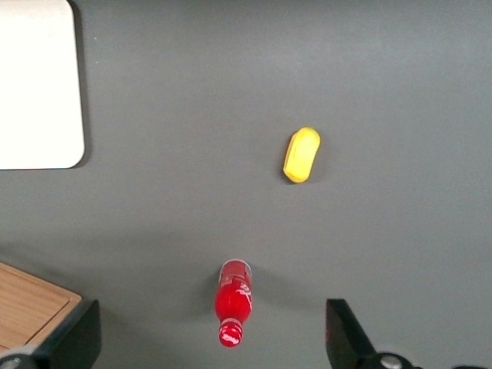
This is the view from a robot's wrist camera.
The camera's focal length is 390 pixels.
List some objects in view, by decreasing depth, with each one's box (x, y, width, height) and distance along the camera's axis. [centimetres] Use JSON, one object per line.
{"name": "yellow block", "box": [283, 127, 37, 56], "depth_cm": 56.8}
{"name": "red bottle", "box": [215, 260, 37, 88], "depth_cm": 52.2}

